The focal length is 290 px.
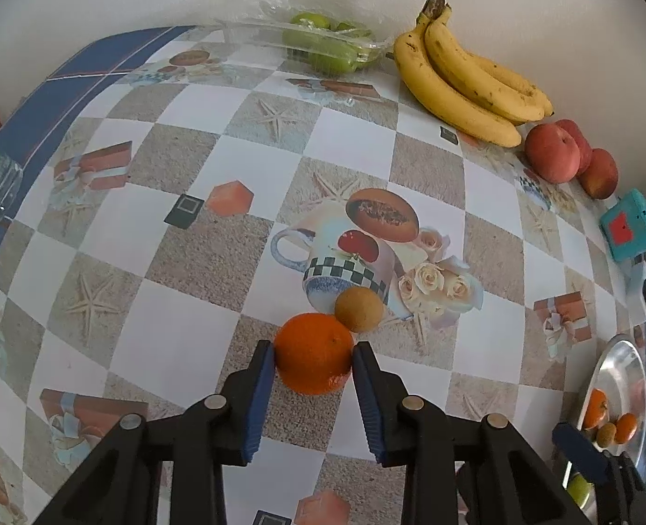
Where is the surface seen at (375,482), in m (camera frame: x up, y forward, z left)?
(-0.123, 0.125, -0.032)

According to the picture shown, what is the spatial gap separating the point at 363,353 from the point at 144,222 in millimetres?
159

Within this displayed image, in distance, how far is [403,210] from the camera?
0.197 meters

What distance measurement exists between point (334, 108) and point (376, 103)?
48 millimetres

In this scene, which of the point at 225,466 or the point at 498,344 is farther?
the point at 498,344

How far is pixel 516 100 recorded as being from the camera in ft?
0.693

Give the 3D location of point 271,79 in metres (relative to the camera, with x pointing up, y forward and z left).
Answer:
(0.182, 0.239, 0.048)

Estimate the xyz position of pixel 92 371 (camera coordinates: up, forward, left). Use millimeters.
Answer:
(-65, 121, 137)

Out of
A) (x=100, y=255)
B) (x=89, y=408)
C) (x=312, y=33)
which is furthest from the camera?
(x=312, y=33)

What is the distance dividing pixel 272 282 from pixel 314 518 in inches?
5.56

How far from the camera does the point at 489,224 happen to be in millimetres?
207

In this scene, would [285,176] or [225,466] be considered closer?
[225,466]

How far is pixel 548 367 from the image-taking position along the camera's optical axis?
0.550ft

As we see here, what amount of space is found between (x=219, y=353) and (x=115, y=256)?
96mm

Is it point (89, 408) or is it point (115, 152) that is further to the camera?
point (115, 152)

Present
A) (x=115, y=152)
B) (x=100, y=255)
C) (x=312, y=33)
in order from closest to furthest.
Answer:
(x=100, y=255)
(x=115, y=152)
(x=312, y=33)

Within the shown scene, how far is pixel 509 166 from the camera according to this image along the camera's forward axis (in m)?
0.248

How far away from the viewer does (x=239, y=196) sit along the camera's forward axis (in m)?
0.182

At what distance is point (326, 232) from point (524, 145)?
285 millimetres

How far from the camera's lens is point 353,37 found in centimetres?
22.8

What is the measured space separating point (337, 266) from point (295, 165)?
0.267ft

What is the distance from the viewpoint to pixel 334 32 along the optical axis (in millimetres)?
208

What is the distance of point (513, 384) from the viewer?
159 mm
